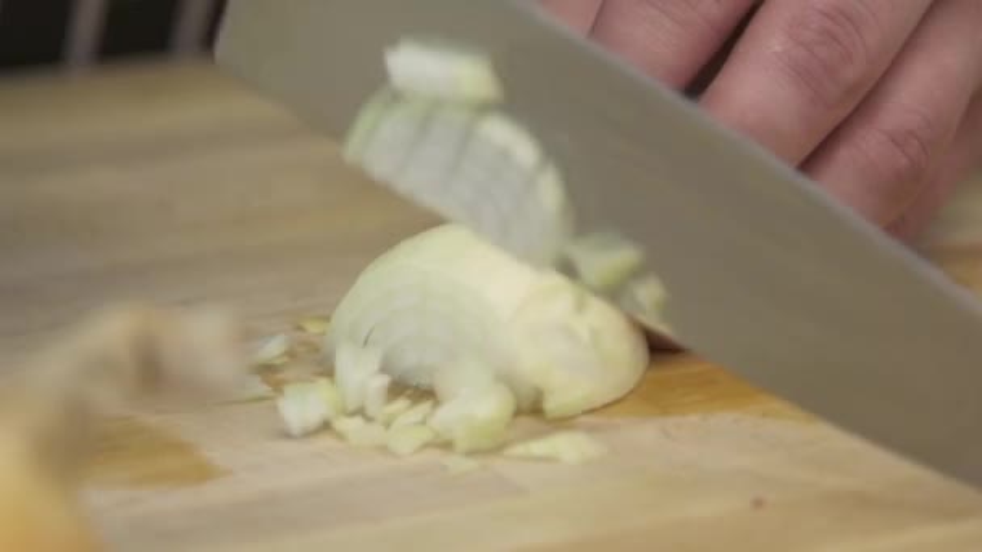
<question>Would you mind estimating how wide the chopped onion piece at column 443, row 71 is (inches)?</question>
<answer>0.4 in</answer>
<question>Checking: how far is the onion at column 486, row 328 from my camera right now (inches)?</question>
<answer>20.0 in</answer>
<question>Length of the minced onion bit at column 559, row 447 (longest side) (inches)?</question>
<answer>0.8 in</answer>
